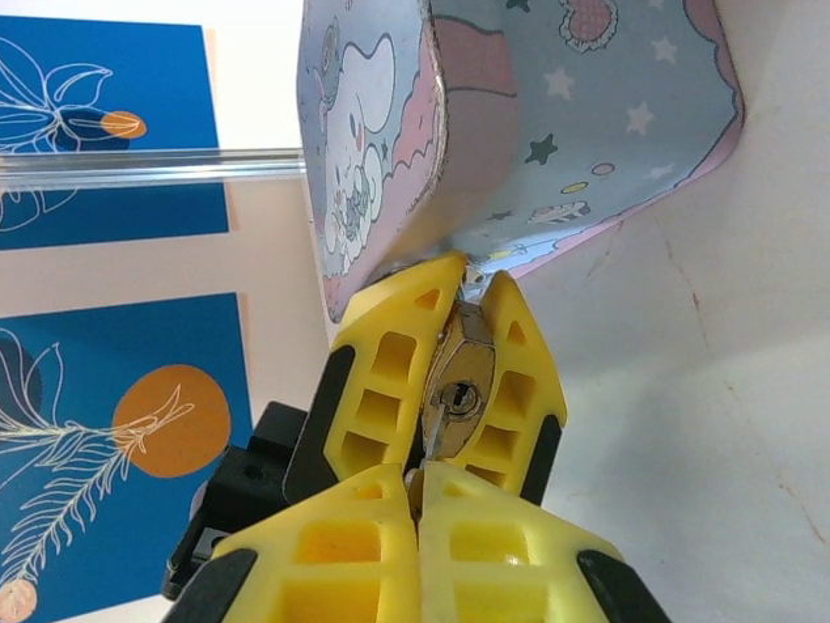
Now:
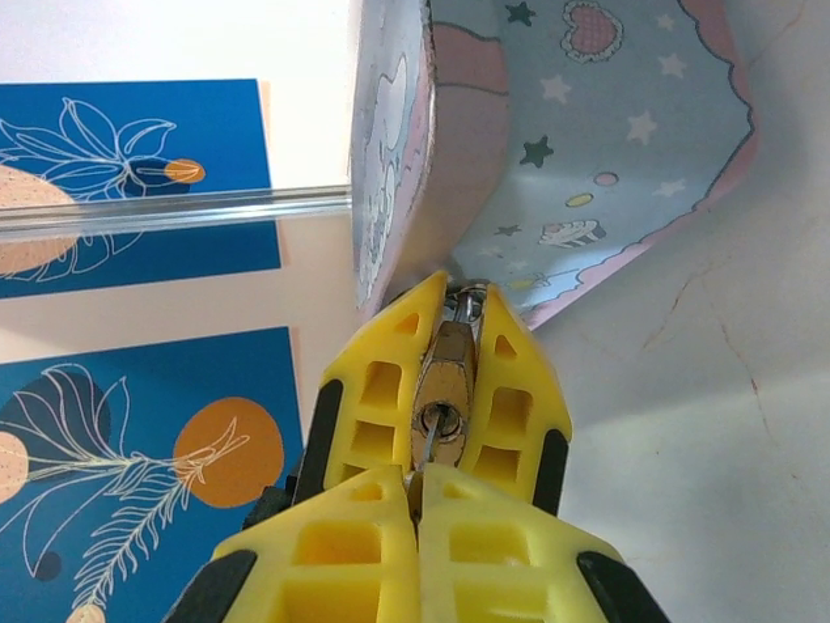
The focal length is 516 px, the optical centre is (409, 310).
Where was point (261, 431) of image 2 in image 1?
[206, 399]
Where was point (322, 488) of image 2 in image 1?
moved
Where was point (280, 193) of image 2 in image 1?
[229, 153]
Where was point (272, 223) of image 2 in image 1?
[220, 185]
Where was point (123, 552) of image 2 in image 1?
[57, 525]
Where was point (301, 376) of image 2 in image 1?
[250, 344]
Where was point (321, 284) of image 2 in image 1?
[271, 250]
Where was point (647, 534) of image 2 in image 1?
[587, 469]
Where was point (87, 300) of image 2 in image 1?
[14, 261]
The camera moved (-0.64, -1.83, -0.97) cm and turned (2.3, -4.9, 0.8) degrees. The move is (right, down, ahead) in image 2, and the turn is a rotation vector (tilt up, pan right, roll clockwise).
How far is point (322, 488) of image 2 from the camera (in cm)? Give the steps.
In image 1: it moved, so can't triangulate
Depth by eye ≈ 12.0 cm
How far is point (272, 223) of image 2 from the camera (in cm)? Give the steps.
In image 1: (220, 185)
Lens distortion: small
Corrected for the turn = (220, 185) rotated by (-2.3, 4.9, -0.8) degrees = (269, 212)
Disparity in y = 212 − 223 = -11 px
Pixels from centre = 212 − 310 = -98 px
Depth = (focal length × move down − pixels from centre × move ahead) / disparity = (516 × (-1.83) − (-98) × (-0.97)) / (-11) = (-944.28 − 95.06) / (-11) = -1039.34 / (-11) = 94.5 cm
